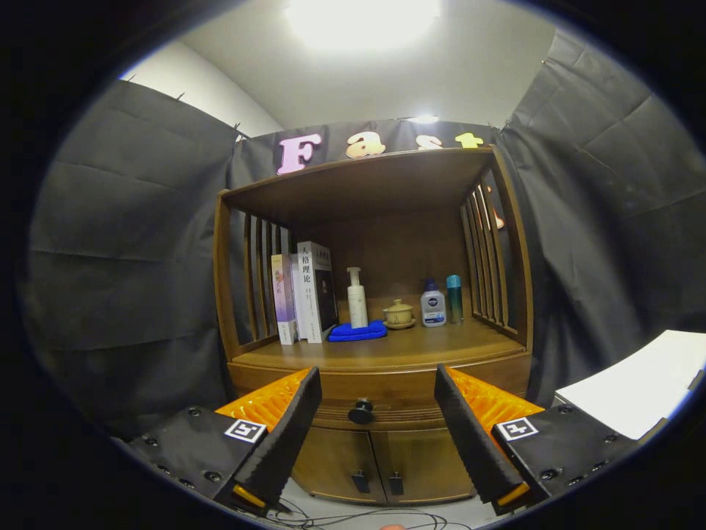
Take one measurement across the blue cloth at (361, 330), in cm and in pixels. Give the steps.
Physical size ~ 13.3 cm
Endpoints: (329, 334), (386, 328)
Size in the image = sqrt((386 - 329)**2 + (334 - 328)**2) = 57 px
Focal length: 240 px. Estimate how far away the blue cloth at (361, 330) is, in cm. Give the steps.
Depth = focal length * physical size / size in the image = 240 * 13.3 / 57 = 56.0 cm
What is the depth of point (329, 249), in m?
0.733
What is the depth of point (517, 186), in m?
1.193
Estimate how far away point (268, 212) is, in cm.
55.3
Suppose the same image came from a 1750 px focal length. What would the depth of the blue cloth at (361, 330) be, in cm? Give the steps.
Depth = focal length * physical size / size in the image = 1750 * 13.3 / 57 = 408.3 cm
